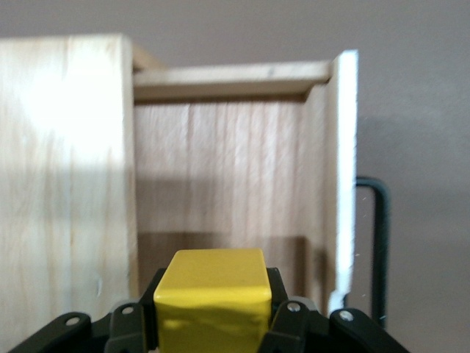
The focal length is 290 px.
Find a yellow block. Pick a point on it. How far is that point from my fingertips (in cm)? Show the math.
Where the fingertips would meet: pixel (218, 281), depth ~ 16.4 cm
Yellow block: pixel (213, 293), depth ~ 11.4 cm
Ahead = object depth - fingertip depth = 11.4 - 16.4 = -5.0 cm
Right of the fingertips ~ 0.1 cm
Down from the fingertips ~ -1.3 cm
Distance = sqrt(ahead**2 + right**2 + down**2) = sqrt((-5.0)**2 + 0.1**2 + (-1.3)**2) = 5.2 cm
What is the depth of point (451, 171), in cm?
32.3
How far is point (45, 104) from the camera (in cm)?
15.7
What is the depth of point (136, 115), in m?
0.214
